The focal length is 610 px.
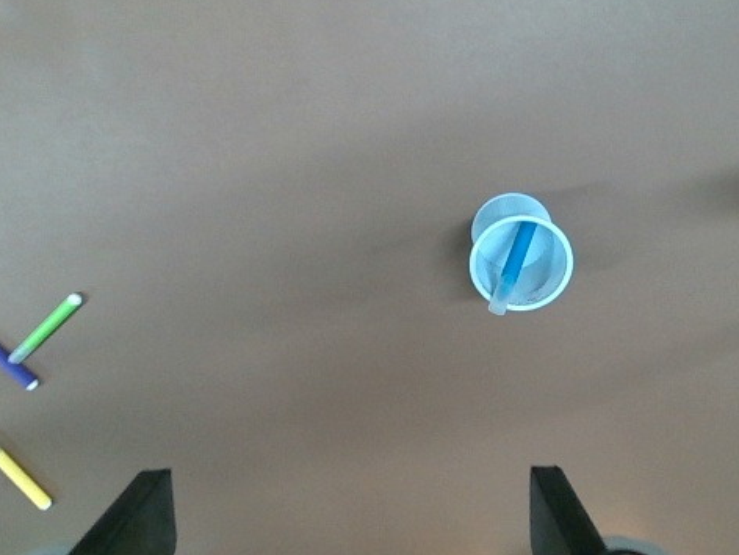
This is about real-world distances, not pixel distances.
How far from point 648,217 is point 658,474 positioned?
0.31 m

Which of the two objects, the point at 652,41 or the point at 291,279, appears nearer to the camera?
the point at 652,41

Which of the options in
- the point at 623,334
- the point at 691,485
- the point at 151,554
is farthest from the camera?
the point at 691,485

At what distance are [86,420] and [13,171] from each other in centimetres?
32.0

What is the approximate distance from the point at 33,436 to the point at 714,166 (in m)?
0.87

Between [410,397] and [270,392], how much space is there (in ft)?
0.55

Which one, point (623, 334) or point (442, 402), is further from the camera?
point (442, 402)

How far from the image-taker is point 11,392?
2.588 feet

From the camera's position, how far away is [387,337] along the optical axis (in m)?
0.68

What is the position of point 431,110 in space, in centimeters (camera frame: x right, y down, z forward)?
(6.1, -16.5, 59.0)

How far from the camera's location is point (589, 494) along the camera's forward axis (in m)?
0.71

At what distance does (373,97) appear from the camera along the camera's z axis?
0.59 m

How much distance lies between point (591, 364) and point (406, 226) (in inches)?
9.96

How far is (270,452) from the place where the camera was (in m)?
0.76

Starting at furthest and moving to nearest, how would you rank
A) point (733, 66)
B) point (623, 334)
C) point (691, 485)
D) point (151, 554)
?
point (691, 485) > point (623, 334) > point (733, 66) > point (151, 554)

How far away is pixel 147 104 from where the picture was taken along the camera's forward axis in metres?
0.63

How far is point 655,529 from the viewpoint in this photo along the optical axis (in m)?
0.72

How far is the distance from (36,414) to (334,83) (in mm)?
573

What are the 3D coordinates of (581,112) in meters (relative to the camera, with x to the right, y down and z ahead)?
(0.204, -0.159, 0.569)

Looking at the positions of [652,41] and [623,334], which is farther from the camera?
[623,334]

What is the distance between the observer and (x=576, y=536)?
11.5cm

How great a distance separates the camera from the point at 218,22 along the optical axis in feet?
1.94

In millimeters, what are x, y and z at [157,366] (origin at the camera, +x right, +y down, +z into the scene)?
(-255, 106, 742)
